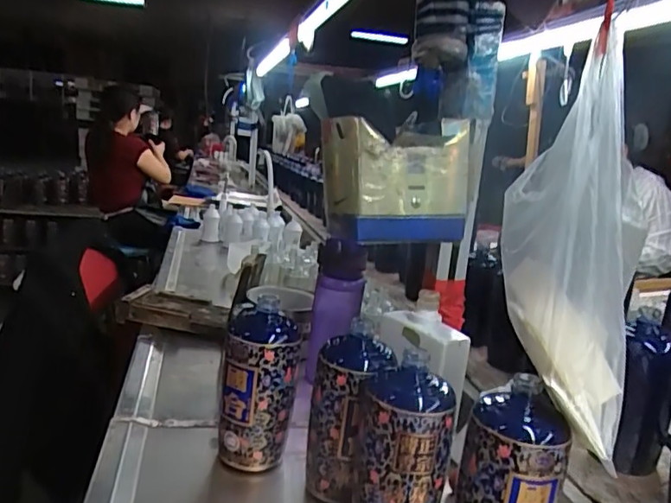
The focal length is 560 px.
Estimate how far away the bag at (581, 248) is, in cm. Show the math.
Opposite edges: (613, 20), (569, 424)
Physical size: about 33.7 cm
Size in the image = sqrt((613 - 569)^2 + (424 - 20)^2) = 406 px
Depth = focal length * physical size / size in the image = 560 * 33.7 / 406 = 46.5 cm
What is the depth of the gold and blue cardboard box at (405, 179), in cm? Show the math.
Opposite edges: (323, 179), (468, 179)
Physical size: about 16.7 cm
Size in the image = 468 - 323 = 145 px
Depth = focal length * physical size / size in the image = 560 * 16.7 / 145 = 64.5 cm
